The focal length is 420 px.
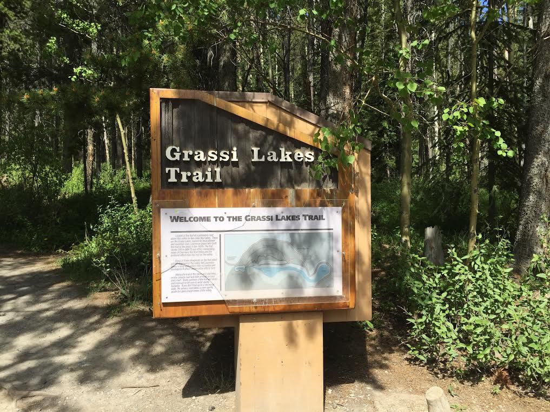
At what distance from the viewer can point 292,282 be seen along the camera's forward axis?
369 cm

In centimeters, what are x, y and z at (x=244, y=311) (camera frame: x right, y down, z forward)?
(-26, 90, 358)

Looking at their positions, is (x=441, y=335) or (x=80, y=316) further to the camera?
(x=80, y=316)

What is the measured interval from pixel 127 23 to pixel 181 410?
9.24 metres

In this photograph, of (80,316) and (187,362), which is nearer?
(187,362)

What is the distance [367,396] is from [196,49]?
24.2 ft

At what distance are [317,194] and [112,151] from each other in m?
31.5

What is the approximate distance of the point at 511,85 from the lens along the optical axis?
303 inches

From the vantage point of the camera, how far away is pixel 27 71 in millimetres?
9734

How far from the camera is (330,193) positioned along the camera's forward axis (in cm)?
377

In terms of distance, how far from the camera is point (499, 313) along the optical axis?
425 cm

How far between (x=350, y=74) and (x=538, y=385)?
447 centimetres

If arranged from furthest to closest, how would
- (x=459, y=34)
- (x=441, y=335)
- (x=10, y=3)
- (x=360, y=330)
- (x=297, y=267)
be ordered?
(x=10, y=3) → (x=459, y=34) → (x=360, y=330) → (x=441, y=335) → (x=297, y=267)

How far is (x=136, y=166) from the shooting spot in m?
29.6

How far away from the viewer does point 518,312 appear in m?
4.20

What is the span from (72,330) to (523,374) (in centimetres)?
562

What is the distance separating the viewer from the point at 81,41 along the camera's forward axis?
11.2m

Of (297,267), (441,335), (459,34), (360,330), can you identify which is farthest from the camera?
(459,34)

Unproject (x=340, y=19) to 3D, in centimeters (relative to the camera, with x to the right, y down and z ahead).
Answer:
(70, -197, 443)

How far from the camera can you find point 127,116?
28.9ft

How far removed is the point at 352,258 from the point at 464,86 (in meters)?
5.86

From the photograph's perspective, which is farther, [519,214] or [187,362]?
[519,214]

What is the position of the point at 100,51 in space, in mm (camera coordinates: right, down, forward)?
(-3928, -3478, 9445)
